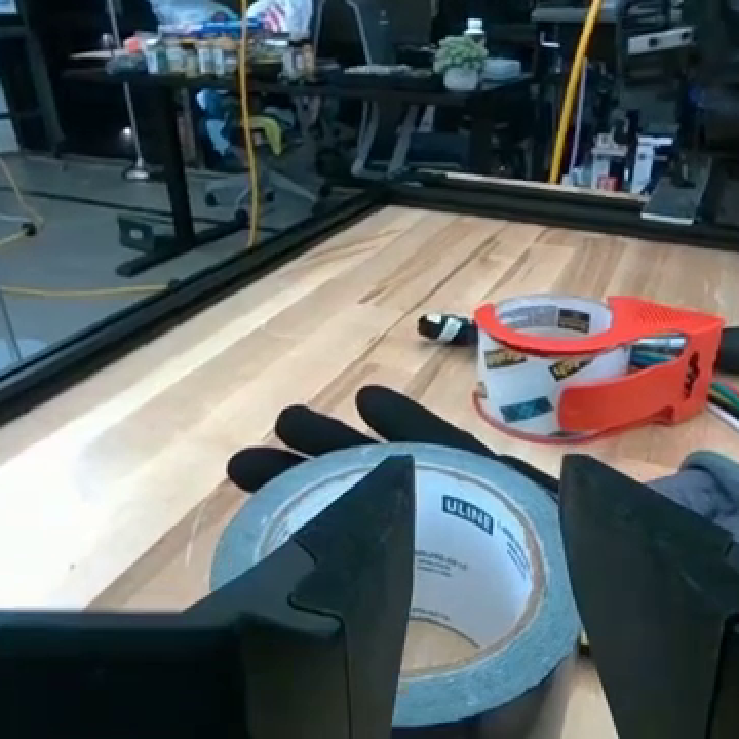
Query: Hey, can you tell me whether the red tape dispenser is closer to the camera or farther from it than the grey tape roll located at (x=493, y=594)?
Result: farther
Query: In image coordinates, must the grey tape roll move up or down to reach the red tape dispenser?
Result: up
